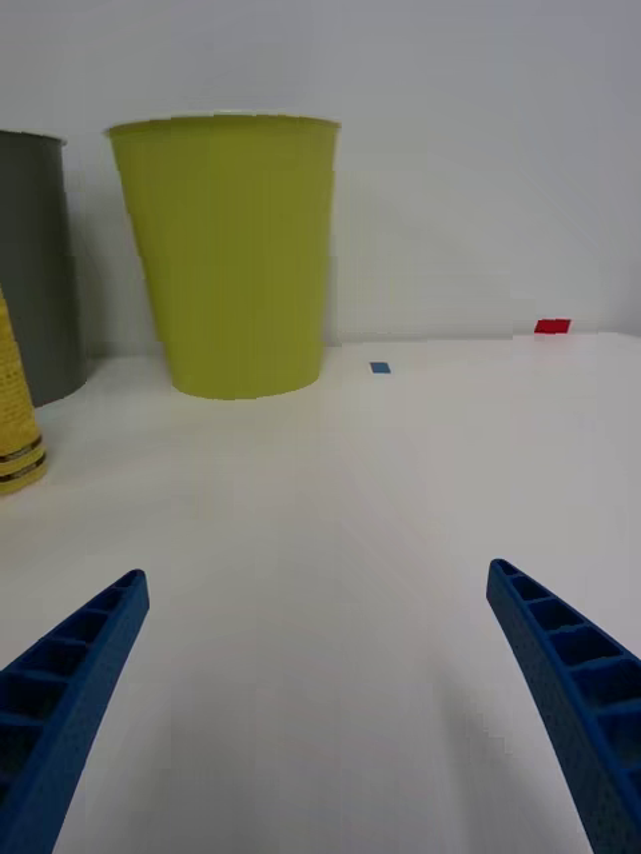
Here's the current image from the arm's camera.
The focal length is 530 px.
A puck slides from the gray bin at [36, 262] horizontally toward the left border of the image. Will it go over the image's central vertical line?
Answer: no
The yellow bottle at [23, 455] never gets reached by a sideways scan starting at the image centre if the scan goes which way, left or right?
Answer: right
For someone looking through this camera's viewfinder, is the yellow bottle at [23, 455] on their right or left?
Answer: left
